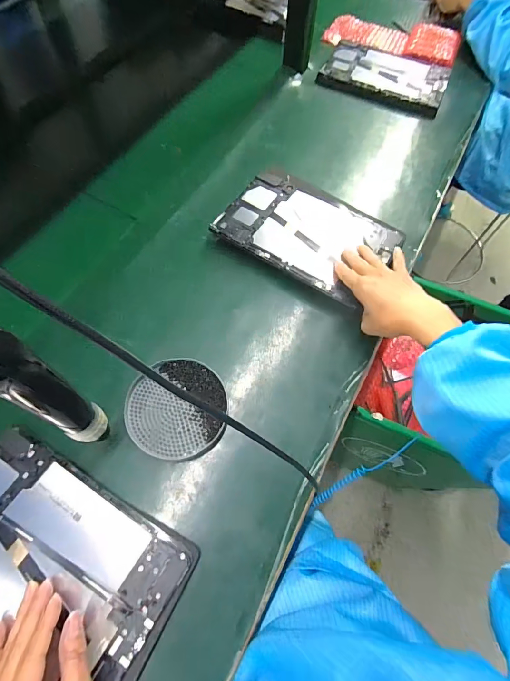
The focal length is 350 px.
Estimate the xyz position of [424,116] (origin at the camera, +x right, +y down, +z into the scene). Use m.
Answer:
(0.317, -0.419, 0.646)

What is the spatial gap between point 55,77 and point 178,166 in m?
0.725

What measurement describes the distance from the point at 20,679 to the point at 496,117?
127.5 cm

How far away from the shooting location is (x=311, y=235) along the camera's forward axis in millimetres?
500

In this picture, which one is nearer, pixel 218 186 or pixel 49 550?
pixel 49 550

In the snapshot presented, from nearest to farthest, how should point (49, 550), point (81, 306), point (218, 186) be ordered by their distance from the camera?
point (49, 550) < point (81, 306) < point (218, 186)

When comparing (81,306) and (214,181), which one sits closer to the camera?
(81,306)

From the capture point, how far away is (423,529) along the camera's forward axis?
3.108 ft

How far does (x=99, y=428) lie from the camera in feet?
1.074

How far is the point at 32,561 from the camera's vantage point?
0.324m

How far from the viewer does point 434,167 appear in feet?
1.949

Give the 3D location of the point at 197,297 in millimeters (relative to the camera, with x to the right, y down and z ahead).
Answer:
(-82, -61, 493)

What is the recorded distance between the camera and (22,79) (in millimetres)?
930

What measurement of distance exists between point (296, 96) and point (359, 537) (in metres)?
1.071

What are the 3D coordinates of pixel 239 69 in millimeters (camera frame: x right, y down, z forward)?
(-31, -544, 694)

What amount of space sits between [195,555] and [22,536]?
166 mm

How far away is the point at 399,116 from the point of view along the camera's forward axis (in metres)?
0.649

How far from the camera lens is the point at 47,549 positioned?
1.070ft

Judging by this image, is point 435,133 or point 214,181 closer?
point 214,181

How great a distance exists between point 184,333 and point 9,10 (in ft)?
3.282

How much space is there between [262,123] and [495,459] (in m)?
0.629

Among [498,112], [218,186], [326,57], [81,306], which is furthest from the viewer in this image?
[498,112]

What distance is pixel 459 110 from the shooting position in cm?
65.7
